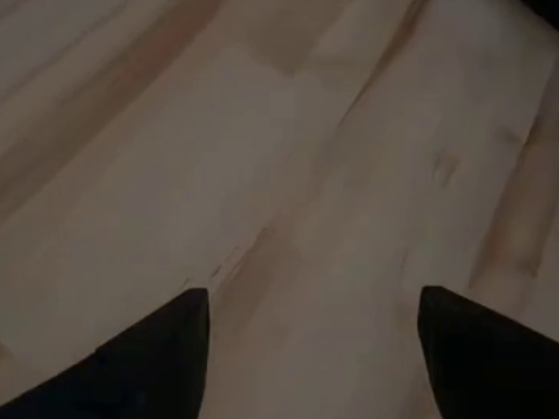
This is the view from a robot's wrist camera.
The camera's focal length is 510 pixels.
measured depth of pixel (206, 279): 28 centimetres
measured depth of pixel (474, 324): 8 centimetres
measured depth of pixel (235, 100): 34 centimetres
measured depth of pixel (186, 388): 9 centimetres
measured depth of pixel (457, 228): 36 centimetres
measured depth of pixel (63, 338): 24 centimetres
